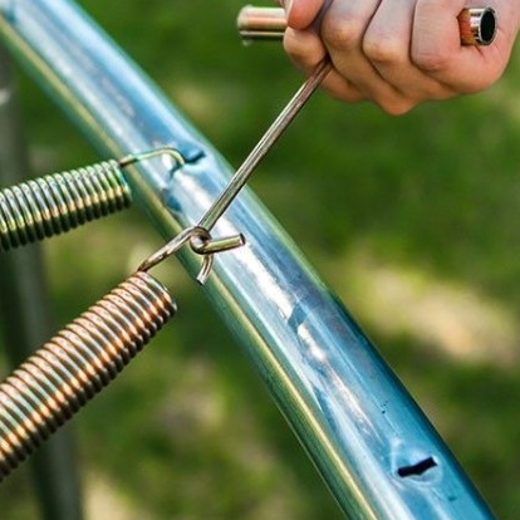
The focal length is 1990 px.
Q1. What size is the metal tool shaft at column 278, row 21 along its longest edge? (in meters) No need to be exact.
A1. 0.10

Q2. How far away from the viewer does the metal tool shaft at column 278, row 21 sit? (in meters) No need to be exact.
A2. 0.74

